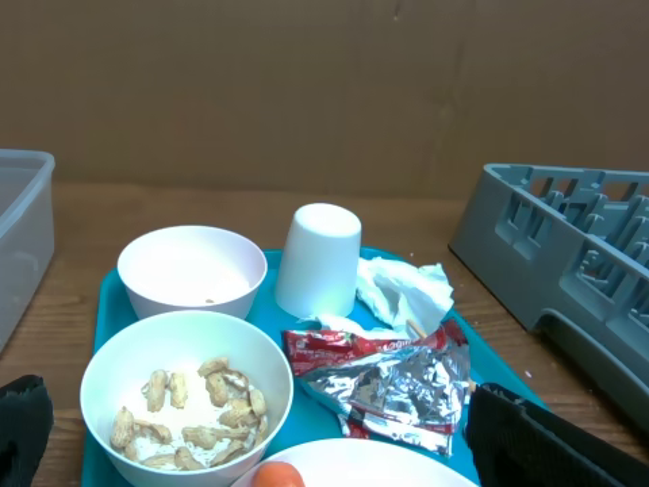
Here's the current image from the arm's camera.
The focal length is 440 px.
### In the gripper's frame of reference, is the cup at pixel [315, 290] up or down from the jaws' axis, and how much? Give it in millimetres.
The up/down move of the end effector in its own frame that lines it up with the cup at pixel [315, 290] is 121 mm down.

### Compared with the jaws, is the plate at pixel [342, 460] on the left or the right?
Right, no doubt.

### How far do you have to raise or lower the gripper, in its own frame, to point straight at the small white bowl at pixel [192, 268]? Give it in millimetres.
For the arm to point straight at the small white bowl at pixel [192, 268], its up/down shift in the end effector's frame is 124 mm down.

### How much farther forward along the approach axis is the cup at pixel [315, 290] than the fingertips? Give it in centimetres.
23.9 cm.

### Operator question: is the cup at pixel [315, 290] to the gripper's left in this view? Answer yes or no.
No

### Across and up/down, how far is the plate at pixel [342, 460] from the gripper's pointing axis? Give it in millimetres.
To line the gripper up with the plate at pixel [342, 460] in its own frame, it should move 47 mm right and 144 mm down.

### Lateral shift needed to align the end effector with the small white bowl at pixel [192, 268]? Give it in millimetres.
For the small white bowl at pixel [192, 268]: 62 mm left.

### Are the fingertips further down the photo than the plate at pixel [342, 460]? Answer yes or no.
No.

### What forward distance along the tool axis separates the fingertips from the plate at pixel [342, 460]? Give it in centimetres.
9.6 cm along the approach axis.

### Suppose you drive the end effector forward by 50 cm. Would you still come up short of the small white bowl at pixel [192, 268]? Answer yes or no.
No

